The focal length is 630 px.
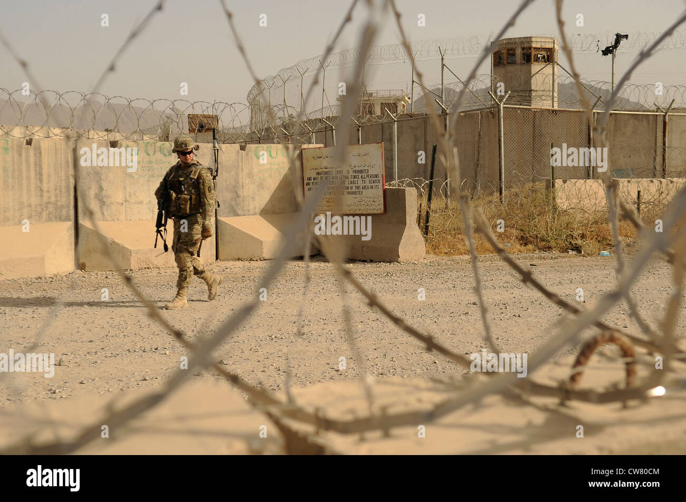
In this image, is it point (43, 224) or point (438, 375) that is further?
point (43, 224)

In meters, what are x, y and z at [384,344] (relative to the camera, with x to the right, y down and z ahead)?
(0.31, 0.70, 4.71)

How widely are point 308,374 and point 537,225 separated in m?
7.61

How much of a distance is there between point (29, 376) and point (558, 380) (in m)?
3.64

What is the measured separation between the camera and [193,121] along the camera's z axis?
1001 inches

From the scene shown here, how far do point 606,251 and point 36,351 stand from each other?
330 inches

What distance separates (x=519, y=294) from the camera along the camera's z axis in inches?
265

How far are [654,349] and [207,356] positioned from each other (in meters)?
0.97

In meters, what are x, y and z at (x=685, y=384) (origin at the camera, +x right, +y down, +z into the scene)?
(0.67, 0.26, 1.23)

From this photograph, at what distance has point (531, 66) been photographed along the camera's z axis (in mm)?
21547

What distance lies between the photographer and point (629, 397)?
1372 millimetres

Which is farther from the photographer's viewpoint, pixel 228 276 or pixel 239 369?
pixel 228 276

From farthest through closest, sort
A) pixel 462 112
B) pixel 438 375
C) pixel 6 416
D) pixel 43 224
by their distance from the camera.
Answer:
pixel 462 112 > pixel 43 224 > pixel 438 375 > pixel 6 416

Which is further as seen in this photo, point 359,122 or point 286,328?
point 359,122

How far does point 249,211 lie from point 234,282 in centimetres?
246

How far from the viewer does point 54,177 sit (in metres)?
8.30

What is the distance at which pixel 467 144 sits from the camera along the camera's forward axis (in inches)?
603

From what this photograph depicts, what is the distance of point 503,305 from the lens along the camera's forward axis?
20.2ft

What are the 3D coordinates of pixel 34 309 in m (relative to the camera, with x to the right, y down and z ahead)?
(-3.09, 0.58, 6.26)

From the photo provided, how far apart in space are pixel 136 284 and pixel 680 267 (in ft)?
24.0

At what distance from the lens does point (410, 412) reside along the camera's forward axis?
4.29 feet
